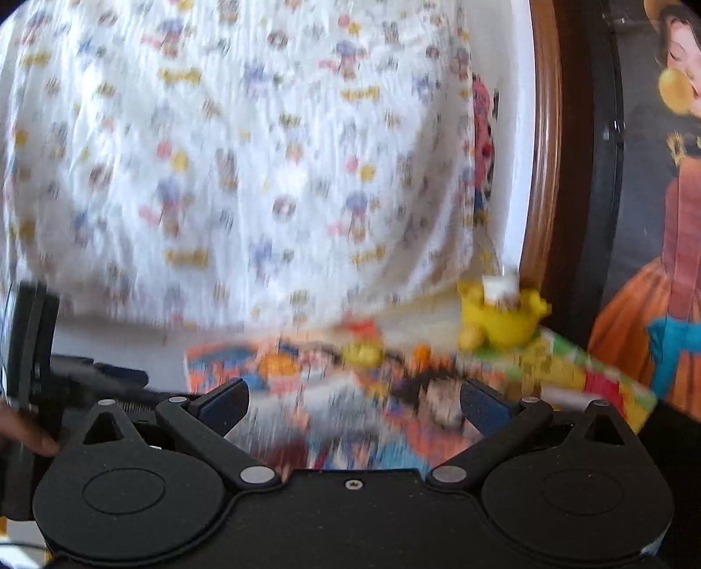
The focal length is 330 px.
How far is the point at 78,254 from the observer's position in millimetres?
371

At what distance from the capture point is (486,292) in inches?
25.38

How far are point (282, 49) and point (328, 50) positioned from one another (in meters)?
0.082

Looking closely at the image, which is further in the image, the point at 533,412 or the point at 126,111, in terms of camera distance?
the point at 126,111

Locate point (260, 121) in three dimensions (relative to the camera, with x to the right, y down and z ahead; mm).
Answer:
(-143, -276, 431)

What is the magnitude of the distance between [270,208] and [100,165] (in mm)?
286

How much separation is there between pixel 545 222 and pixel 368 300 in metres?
0.465

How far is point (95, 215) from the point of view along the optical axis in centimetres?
36.8

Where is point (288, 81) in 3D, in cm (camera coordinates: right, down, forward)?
(-10.4, -34.8, 42.6)

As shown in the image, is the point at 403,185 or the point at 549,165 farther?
the point at 549,165

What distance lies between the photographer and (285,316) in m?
0.543

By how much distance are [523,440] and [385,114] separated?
56.0 centimetres

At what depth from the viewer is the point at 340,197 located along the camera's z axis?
0.512 m

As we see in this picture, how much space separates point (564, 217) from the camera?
680 millimetres

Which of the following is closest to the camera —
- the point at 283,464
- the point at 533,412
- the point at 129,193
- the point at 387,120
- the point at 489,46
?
the point at 533,412

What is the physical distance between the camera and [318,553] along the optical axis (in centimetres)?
3.8

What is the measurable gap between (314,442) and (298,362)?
0.195 metres

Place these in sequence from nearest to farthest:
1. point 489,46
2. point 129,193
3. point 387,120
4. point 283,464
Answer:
point 283,464, point 129,193, point 387,120, point 489,46

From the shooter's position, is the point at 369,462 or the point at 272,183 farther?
the point at 272,183

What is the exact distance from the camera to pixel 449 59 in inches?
20.23

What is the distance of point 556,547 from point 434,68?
68.3 centimetres

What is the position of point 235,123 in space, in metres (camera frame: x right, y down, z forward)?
(-0.179, -0.268, 0.417)

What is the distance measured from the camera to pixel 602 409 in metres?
0.071
